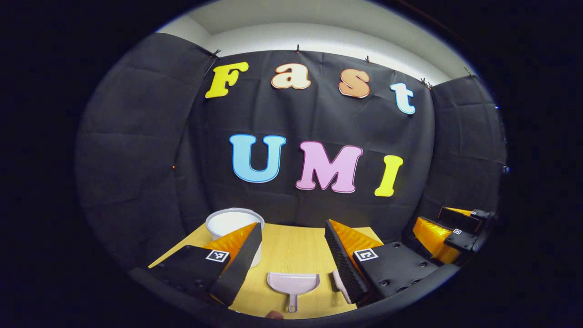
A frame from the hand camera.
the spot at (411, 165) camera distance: 50.8cm
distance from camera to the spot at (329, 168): 57.3cm
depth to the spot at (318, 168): 57.9cm
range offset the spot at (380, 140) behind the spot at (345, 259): 45.6cm
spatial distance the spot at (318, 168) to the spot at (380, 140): 30.4cm
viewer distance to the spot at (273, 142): 56.9cm
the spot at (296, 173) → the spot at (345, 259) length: 53.4cm
